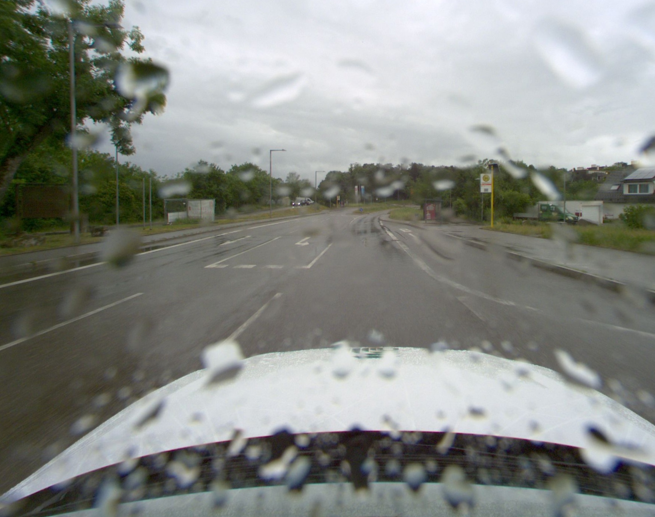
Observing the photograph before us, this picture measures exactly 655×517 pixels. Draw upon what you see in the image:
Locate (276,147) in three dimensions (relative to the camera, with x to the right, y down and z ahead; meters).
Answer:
(-5.95, -13.32, 43.57)

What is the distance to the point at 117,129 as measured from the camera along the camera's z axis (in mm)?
19061

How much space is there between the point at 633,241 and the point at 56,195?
24211mm

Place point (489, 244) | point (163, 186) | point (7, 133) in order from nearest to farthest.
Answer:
1. point (489, 244)
2. point (7, 133)
3. point (163, 186)

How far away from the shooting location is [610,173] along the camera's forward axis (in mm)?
47892

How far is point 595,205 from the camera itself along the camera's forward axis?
122ft

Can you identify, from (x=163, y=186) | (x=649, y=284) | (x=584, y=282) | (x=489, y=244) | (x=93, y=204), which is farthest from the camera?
(x=163, y=186)

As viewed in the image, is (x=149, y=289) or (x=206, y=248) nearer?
(x=149, y=289)

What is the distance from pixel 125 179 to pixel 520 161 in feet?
198

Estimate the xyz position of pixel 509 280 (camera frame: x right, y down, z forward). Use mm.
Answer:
(3540, 425, 6837)

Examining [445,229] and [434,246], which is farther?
[445,229]

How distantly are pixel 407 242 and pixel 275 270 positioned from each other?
7.69 meters

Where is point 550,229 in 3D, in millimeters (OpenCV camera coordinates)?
(10086, -1256, 15440)

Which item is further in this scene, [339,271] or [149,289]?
[339,271]

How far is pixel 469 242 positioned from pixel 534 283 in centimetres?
785

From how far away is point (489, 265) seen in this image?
8659 mm

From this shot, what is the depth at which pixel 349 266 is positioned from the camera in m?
9.11

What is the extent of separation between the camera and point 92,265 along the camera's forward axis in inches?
388

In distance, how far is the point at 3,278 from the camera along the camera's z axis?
844 cm

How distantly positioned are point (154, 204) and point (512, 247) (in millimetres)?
37384

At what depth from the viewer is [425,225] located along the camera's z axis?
25673mm

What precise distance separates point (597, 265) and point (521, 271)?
153 centimetres

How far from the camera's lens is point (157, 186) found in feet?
129
